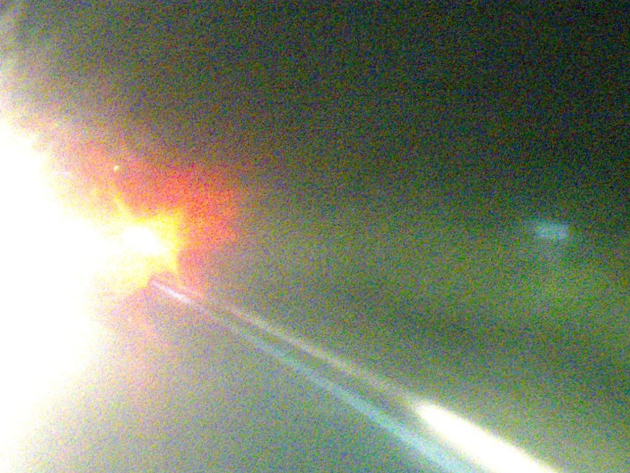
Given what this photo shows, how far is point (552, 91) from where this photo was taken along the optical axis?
33.9 meters

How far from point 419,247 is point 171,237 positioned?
906 cm

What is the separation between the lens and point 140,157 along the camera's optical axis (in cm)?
2319

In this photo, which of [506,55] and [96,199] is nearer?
[96,199]

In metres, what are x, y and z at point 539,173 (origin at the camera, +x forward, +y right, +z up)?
(33.84, 3.29, 0.92)

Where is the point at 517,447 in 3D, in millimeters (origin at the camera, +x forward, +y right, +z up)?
(12576, 1106, -1141)

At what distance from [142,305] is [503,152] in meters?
15.0

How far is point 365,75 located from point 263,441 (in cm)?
3341

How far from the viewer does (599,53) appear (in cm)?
3463

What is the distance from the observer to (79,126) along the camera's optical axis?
23.1m

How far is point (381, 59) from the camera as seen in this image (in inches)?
1839

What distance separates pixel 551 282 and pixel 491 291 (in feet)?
5.33

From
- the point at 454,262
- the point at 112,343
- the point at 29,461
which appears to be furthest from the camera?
the point at 454,262

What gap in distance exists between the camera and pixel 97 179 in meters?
23.1

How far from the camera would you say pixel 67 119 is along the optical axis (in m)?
23.2

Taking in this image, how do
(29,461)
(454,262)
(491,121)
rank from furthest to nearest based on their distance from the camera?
1. (491,121)
2. (454,262)
3. (29,461)

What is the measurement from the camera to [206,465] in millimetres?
12428

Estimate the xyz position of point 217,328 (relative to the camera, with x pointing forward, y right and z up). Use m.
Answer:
(23.14, -0.99, -0.92)

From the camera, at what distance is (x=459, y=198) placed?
39.4m

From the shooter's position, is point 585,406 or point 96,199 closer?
point 585,406

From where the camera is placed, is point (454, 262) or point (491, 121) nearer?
point (454, 262)

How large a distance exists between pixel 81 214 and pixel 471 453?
10.5m

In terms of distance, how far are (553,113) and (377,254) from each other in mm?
3581
